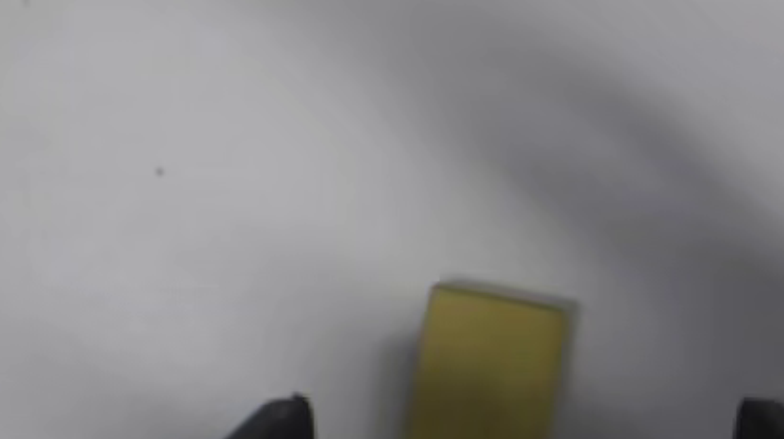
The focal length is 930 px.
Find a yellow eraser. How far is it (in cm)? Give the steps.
Position in the image: (493, 344)
Edges: (413, 389), (550, 415)
Apparent size = √((550 − 413)² + (415 − 389)²) = 139 px
Physical size ≈ 2.1 cm
Distance from the camera = focal length × physical size ÷ apparent size = 930 × 2.1 ÷ 139 = 14.1 cm
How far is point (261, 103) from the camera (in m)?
0.149
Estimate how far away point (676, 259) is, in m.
0.151
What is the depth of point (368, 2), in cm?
15.0
